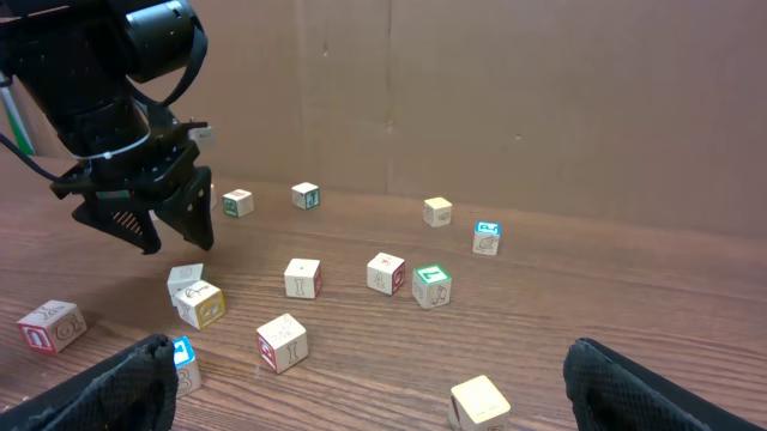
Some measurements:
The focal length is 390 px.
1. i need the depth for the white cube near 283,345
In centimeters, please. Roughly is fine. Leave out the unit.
31
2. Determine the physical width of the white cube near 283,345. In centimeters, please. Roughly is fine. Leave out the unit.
4
